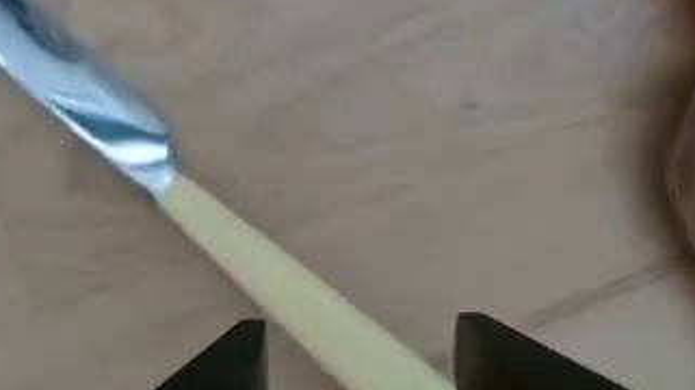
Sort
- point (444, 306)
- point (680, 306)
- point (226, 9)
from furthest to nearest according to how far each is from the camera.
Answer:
point (680, 306), point (444, 306), point (226, 9)

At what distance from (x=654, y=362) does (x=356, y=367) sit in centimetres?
9.9

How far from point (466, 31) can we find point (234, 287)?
0.092 metres

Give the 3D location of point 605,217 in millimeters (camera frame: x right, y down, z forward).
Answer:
(74, 7, 210)

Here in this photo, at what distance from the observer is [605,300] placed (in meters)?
0.212

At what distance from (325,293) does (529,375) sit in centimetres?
10.2

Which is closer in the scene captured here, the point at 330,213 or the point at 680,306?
the point at 330,213

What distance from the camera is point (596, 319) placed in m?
0.212

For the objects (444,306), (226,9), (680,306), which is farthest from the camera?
(680,306)

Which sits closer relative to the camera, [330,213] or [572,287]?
[330,213]

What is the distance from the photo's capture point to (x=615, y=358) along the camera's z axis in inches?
8.45

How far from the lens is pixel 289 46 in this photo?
18.0 cm

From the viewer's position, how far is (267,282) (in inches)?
6.89

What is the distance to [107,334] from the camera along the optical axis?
0.172 m

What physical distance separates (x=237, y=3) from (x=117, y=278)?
7.5cm

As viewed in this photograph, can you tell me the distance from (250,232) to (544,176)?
0.282ft

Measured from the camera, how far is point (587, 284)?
210 mm

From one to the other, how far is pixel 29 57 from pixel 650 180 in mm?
174

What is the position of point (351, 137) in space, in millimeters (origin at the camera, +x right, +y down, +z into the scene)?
(1, -15, 186)

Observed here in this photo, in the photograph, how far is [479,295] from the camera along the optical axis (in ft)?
0.657

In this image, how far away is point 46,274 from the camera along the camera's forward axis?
16.6cm

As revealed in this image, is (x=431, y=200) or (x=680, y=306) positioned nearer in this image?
(x=431, y=200)

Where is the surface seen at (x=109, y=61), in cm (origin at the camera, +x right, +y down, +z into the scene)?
(-5.8, -3.2, 16.7)
